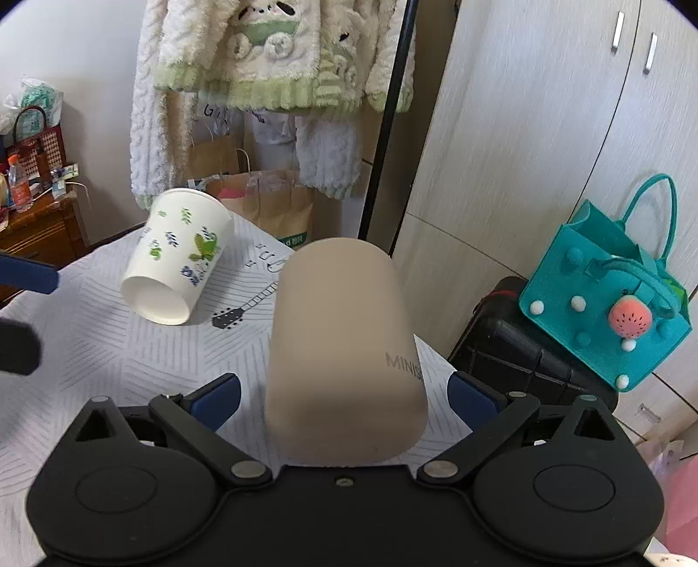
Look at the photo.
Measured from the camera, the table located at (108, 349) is 18.1 cm away.
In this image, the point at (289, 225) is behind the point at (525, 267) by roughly 28.0 cm.
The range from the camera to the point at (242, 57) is 39.7 cm.
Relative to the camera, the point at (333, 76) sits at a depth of 44.6 cm.
